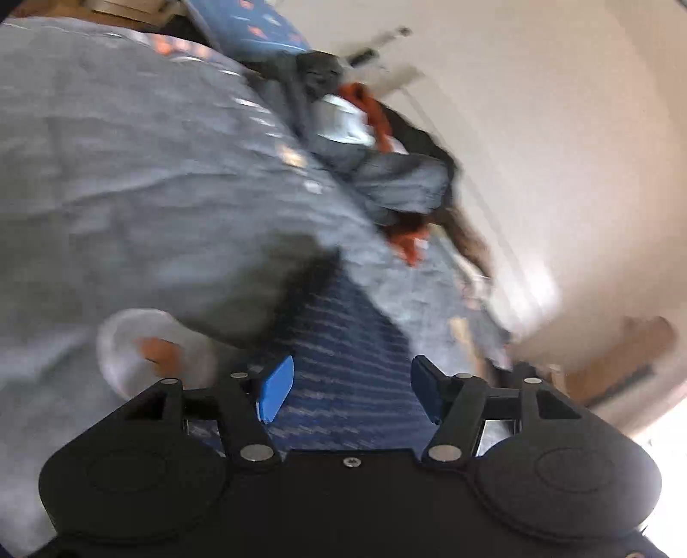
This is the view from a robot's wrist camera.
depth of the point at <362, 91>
63.7 cm.
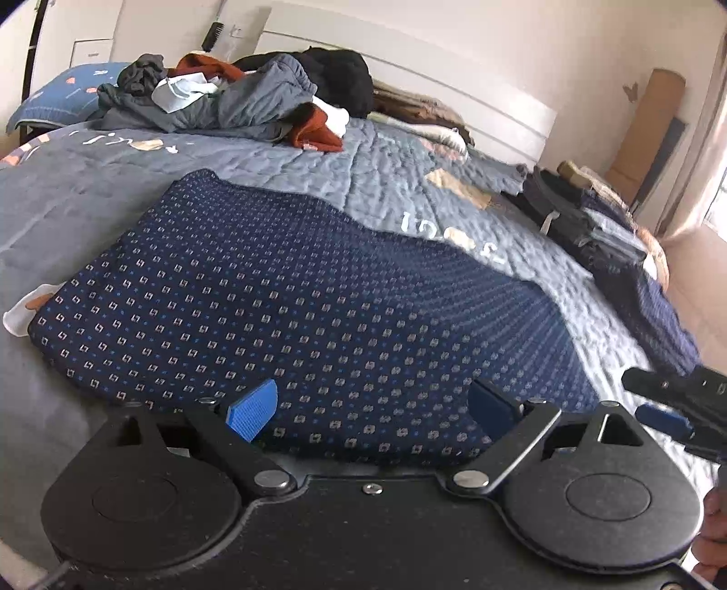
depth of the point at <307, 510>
5.3 cm.
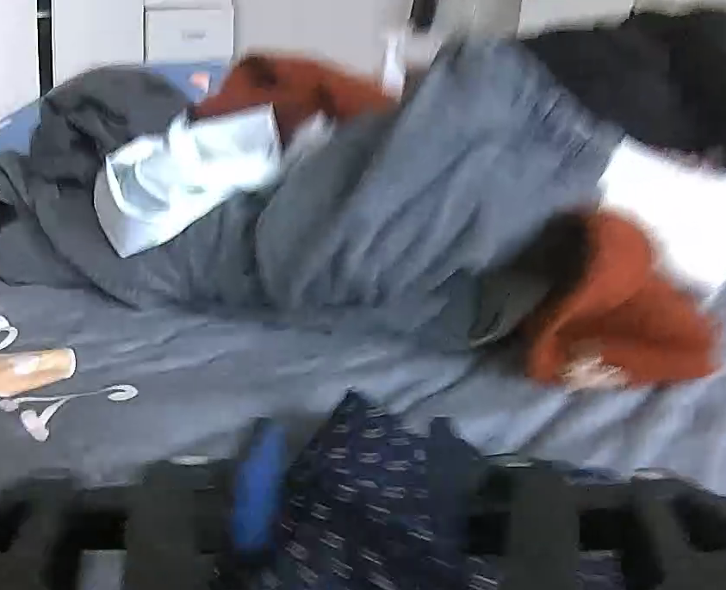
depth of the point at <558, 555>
6.7 cm.
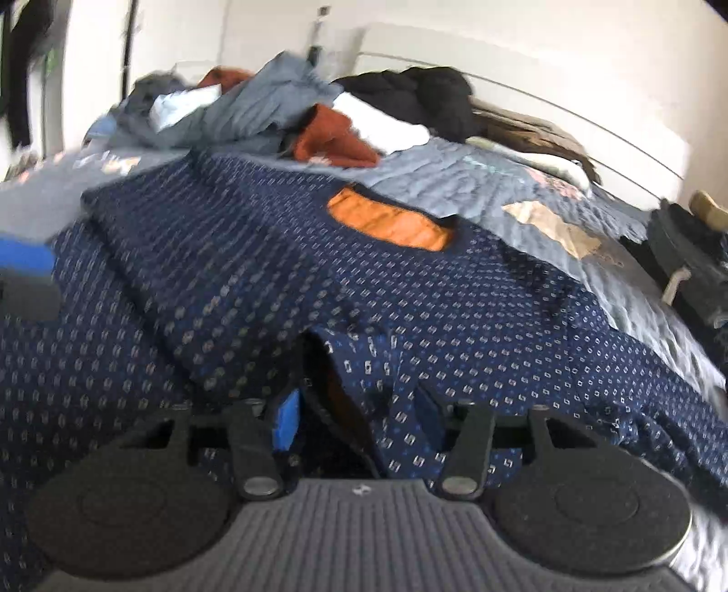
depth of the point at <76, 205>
28.5 cm.
